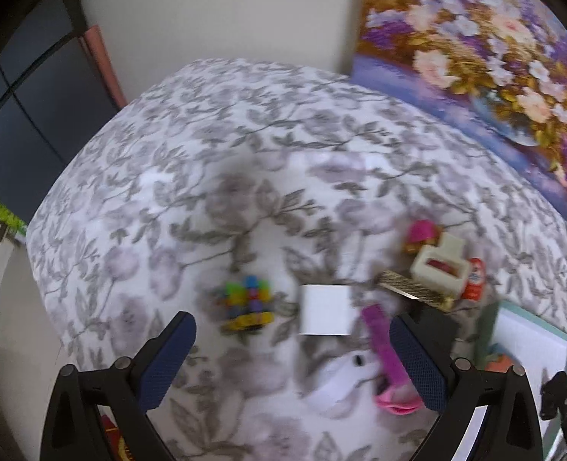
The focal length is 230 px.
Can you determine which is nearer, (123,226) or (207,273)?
(207,273)

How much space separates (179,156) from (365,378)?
366 mm

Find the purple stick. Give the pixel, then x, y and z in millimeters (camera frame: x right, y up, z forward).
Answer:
[383, 342], at (84, -94, 168)

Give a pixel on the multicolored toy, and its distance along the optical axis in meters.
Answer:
(246, 302), 0.181 meters

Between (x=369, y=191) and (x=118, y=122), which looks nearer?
(x=369, y=191)

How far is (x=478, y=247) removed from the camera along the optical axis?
7.95 inches

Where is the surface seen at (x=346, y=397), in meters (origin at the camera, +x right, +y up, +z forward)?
(0.055, -0.147, 0.161)

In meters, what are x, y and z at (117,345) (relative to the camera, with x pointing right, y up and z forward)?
(-0.191, -0.127, 0.191)

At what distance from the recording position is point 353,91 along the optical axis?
0.37 m

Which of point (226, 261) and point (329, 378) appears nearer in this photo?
point (329, 378)

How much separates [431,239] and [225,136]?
30.5 centimetres

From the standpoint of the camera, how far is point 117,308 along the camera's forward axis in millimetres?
211

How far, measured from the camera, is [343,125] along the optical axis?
0.32m

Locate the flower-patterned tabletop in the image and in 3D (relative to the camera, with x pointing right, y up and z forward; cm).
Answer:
[210, 137], at (-11.2, 14.4, 32.7)

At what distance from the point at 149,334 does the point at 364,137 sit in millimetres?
370

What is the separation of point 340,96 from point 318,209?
25.2cm

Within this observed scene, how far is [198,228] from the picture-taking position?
0.825 ft

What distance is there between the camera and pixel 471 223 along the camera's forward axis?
0.23 m

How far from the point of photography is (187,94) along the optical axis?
0.41 metres

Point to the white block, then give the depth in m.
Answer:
(326, 309), 0.178 m

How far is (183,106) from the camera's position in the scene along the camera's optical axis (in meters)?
0.39
